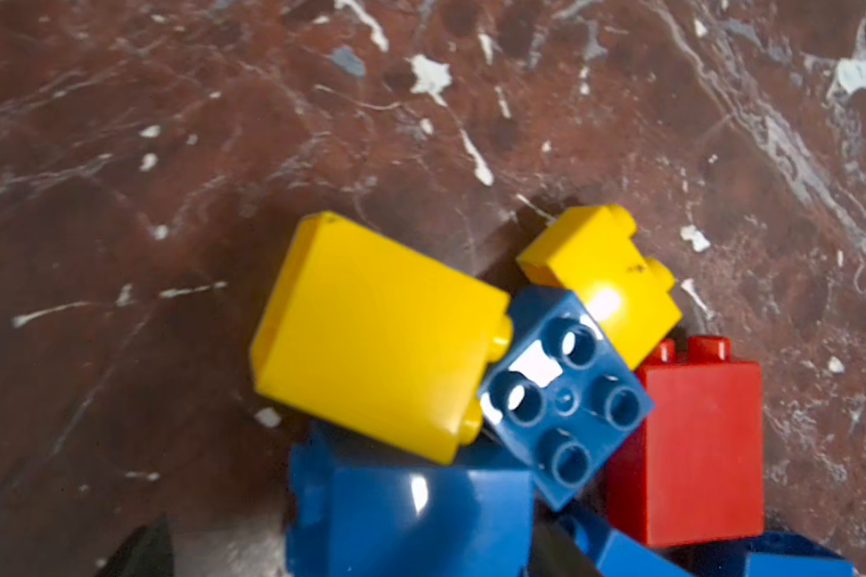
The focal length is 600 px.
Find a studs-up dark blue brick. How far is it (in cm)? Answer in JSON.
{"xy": [559, 395], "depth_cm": 12.8}
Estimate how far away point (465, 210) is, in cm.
14.5
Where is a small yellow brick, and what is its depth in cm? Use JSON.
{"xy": [601, 271], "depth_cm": 13.5}
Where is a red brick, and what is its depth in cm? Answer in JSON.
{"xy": [691, 454], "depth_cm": 13.9}
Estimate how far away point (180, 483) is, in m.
0.13
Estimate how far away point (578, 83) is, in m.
0.15
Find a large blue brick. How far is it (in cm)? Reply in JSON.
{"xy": [414, 555], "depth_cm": 10.8}
